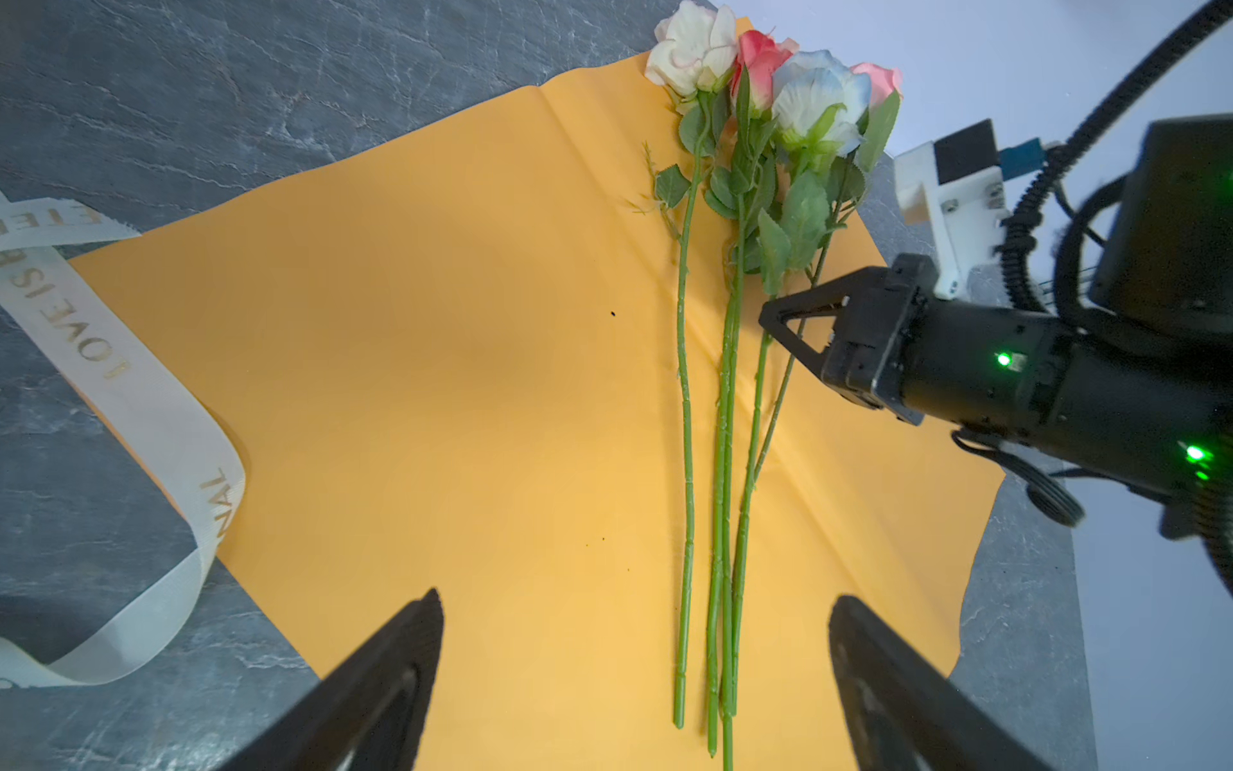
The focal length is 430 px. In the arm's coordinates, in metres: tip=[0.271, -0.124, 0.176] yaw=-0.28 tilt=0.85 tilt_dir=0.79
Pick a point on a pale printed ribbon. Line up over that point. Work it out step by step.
Pale printed ribbon: at (133, 413)
Spot straight below the gripper: (472, 554)
Gap right in the image ≈ -0.142 m
Gap up in the image ≈ 0.060 m
Image right, in the arm's axes = (cos(yaw), sin(yaw)) = (cos(-0.28), sin(-0.28)) = (0.961, -0.276)
Image up, in the arm's axes = (-sin(yaw), cos(yaw)) = (0.276, 0.961)
Move = gap right × image right + gap up × image up = -0.142 × (0.961, -0.276) + 0.060 × (0.276, 0.961) = (-0.120, 0.097) m
New position = tip + move = (0.271, -0.124) + (-0.120, 0.097) = (0.151, -0.027) m
Distance to move = √((-0.120)² + 0.097²) = 0.154 m
Already lined up (within 0.02 m)? 0.154 ≥ 0.02, so no
